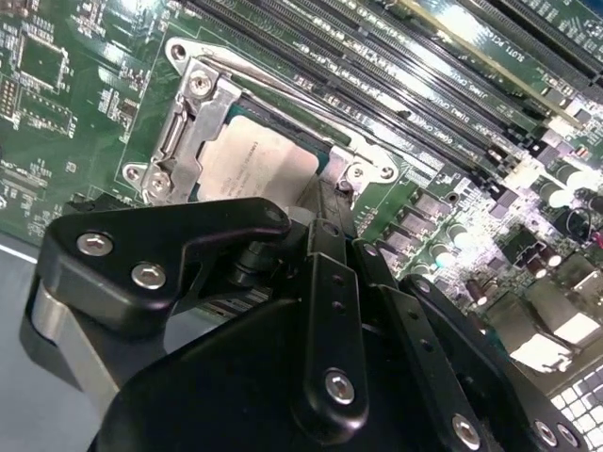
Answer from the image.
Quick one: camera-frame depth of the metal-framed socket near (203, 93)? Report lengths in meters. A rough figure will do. Approximately 0.14 m.
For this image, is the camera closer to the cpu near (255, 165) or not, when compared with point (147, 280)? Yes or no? No.
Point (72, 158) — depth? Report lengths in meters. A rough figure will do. 0.16 m.
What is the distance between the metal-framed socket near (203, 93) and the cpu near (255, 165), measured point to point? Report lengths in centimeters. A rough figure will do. approx 3 cm
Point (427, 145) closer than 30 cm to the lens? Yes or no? Yes.
